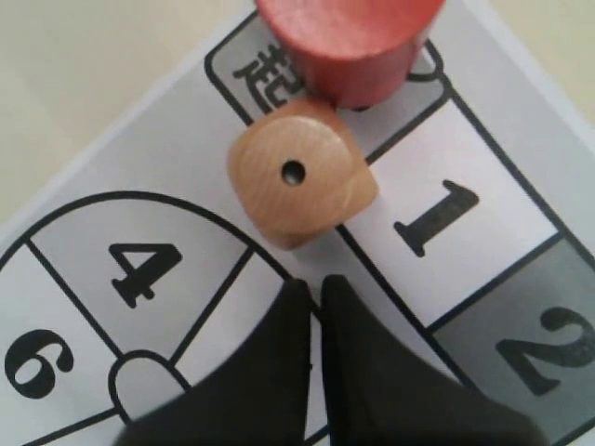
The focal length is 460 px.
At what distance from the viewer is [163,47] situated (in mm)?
134

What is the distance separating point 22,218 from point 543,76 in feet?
0.51

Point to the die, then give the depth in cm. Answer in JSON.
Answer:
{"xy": [300, 181], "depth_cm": 10.2}

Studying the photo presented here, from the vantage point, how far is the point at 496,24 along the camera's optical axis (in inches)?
4.80

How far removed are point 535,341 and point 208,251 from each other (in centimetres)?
9.4

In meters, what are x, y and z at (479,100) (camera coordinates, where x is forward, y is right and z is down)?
(0.123, 0.049, -0.028)

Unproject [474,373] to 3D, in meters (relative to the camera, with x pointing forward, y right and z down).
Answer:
(0.128, 0.049, 0.047)

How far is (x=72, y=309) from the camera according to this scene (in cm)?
14.3

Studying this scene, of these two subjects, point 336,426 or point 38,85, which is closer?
point 336,426

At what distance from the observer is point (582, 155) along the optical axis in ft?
0.40

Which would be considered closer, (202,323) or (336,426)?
(336,426)

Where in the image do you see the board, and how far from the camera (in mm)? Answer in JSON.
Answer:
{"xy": [482, 139], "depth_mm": 124}

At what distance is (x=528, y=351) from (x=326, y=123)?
8.5cm

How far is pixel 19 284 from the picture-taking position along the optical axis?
0.474ft

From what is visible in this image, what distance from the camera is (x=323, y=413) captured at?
13.5 cm

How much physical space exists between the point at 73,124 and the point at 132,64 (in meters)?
0.03

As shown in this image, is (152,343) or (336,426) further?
(152,343)

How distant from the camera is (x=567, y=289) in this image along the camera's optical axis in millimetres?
124

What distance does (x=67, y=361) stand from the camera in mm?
144
